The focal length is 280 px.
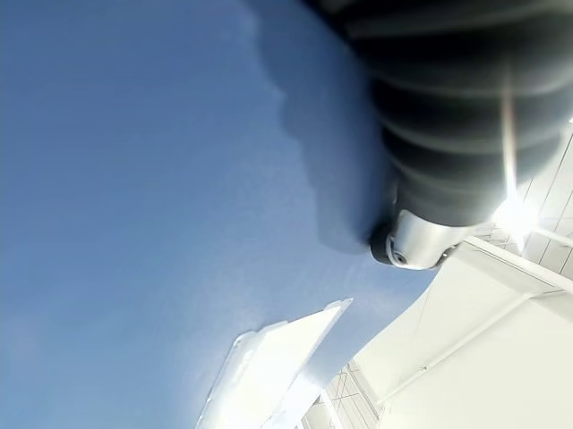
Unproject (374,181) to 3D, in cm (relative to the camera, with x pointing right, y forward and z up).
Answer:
(2.6, 8.9, 1.5)

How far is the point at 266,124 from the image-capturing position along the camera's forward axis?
6.1 centimetres

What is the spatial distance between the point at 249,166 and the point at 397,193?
45mm

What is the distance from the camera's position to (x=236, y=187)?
6.7cm

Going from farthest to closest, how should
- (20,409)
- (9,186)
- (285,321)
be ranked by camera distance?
1. (285,321)
2. (20,409)
3. (9,186)

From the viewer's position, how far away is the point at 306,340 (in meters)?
0.133

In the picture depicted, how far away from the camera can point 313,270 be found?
0.102 metres

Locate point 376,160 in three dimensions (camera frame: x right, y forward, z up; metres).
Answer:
(0.025, 0.084, 0.021)

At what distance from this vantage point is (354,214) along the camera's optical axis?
0.307 ft

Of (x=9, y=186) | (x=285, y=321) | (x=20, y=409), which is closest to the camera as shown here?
(x=9, y=186)

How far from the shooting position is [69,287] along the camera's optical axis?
0.201 feet

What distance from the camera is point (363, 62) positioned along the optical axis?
63 mm

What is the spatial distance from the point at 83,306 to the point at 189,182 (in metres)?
0.039

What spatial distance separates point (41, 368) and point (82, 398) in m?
0.021

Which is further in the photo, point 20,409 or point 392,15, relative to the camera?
point 20,409

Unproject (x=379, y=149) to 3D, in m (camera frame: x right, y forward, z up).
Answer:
(0.026, 0.083, 0.024)

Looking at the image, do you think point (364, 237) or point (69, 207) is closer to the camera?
point (69, 207)

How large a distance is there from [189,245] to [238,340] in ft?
0.174

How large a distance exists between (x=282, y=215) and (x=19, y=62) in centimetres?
5.8

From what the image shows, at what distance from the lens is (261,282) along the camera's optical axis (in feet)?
0.304

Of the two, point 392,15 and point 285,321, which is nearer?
point 392,15

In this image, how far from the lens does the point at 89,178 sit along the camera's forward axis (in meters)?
0.052
